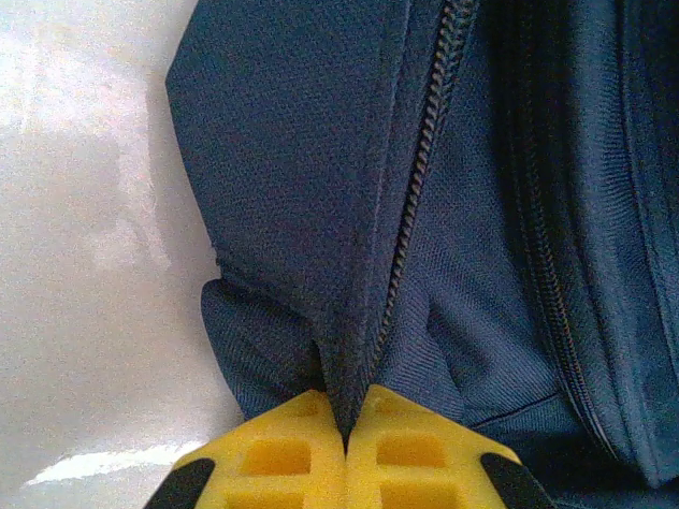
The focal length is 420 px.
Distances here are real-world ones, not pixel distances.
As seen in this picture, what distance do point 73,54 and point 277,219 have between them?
53mm

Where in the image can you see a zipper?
(420, 178)

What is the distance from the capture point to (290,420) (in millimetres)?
76

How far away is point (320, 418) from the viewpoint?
0.077 m

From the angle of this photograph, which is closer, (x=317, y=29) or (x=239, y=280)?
(x=317, y=29)

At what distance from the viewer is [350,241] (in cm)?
7.3

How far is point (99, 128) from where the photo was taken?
0.287 ft

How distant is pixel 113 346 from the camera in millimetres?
93

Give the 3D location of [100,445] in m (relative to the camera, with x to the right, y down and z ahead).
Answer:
(-0.054, 0.043, 0.095)

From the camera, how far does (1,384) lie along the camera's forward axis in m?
0.083

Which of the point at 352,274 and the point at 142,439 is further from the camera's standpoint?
the point at 142,439

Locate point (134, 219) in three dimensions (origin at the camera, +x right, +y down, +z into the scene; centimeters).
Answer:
(-4.6, -0.8, 9.4)

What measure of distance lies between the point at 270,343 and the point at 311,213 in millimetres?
34

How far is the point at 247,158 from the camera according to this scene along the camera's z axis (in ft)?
0.272

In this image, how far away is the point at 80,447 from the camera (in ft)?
0.304

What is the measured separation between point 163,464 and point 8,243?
0.209ft

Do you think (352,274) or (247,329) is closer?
(352,274)

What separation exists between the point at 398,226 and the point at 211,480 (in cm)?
4.8
